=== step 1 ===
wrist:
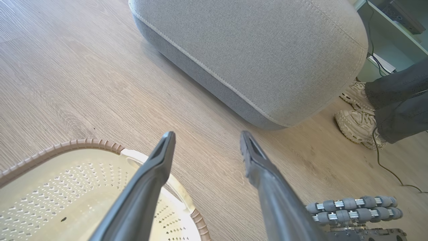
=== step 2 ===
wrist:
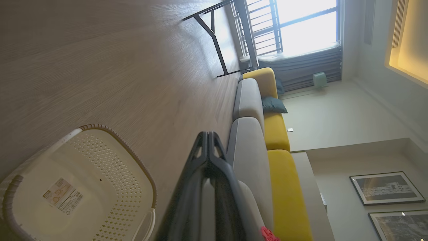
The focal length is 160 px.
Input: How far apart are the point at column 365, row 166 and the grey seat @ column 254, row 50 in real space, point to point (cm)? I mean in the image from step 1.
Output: approximately 76.7 cm
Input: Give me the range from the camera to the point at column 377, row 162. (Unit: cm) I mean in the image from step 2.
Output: approximately 197.8 cm
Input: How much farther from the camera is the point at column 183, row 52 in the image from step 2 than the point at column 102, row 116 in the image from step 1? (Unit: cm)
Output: 77.1 cm
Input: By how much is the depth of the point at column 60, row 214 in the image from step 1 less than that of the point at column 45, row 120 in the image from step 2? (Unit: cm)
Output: 14.8 cm
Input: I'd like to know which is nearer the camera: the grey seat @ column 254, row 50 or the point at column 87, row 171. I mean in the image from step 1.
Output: the point at column 87, row 171
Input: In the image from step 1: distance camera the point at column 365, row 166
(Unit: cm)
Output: approximately 68.5 cm
